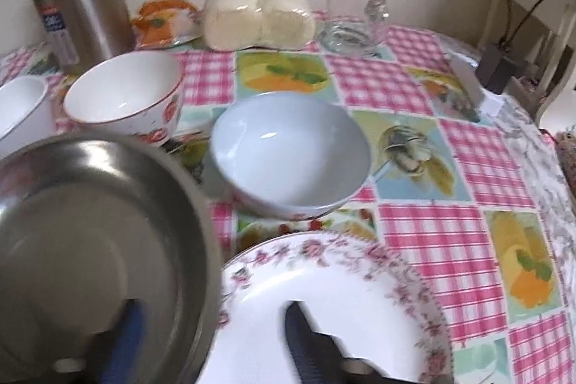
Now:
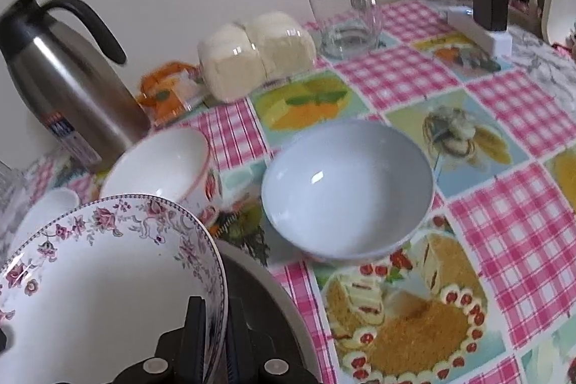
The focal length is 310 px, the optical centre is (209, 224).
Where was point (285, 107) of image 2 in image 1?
[264, 70]
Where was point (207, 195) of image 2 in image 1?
[165, 117]
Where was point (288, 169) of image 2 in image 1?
[245, 119]
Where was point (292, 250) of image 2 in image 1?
[224, 187]
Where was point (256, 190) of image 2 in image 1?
[208, 129]
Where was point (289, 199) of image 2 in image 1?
[236, 143]
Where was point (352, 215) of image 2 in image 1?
[287, 178]
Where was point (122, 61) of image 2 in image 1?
out of view
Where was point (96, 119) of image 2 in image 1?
[89, 24]
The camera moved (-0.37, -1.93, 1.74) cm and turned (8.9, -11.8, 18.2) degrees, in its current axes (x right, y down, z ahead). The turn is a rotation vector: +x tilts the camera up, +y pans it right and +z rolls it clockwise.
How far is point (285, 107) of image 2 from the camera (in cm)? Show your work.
In image 1: (264, 70)
Lens distortion: too large to triangulate
Depth: about 32.4 cm
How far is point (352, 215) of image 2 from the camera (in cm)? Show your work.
In image 1: (287, 178)
Lens distortion: too large to triangulate
Depth: about 20.9 cm
